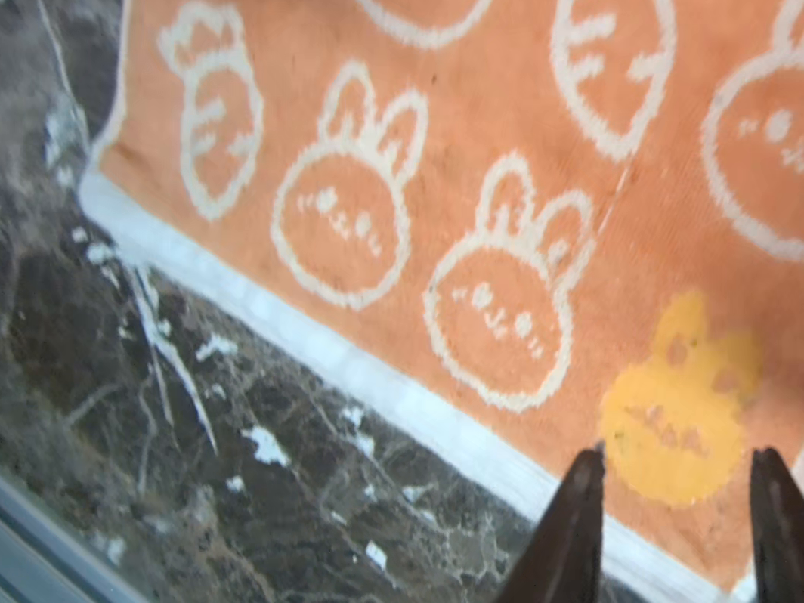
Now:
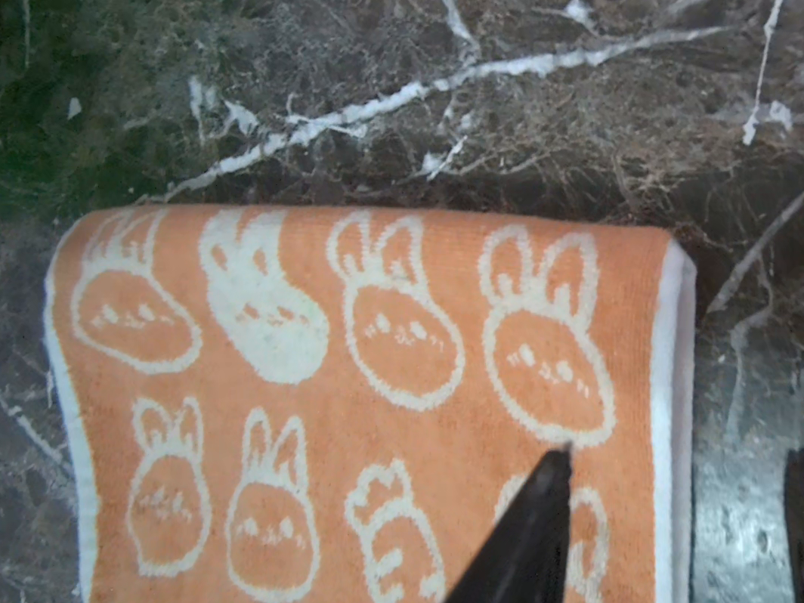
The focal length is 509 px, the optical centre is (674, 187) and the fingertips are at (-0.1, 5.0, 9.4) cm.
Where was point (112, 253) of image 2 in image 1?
out of view
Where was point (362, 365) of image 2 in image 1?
out of view
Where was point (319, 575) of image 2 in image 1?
[484, 19]
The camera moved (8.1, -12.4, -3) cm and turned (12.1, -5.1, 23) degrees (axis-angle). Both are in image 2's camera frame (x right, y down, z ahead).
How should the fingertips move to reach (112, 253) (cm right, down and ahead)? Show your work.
In image 1: out of view, so can't triangulate
Depth ≈ 19.5 cm
Right of the camera ≈ -21.7 cm
Down from the camera ≈ 2.4 cm
From the fingertips = (right, down, depth) - fingertips = (-21.7, 2.4, 19.5) - (-0.1, 5.0, 9.4) = (-21.6, -2.6, 10.1) cm
Would closing now pinch that exact spot? no
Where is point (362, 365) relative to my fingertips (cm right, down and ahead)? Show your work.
In image 1: out of view, so can't triangulate
Depth ≈ 17.9 cm
Right of the camera ≈ -11.0 cm
Down from the camera ≈ 5.9 cm
From the fingertips = (right, down, depth) - fingertips = (-11.0, 5.9, 17.9) - (-0.1, 5.0, 9.4) = (-10.9, 0.9, 8.5) cm
Would closing now pinch that exact spot? no
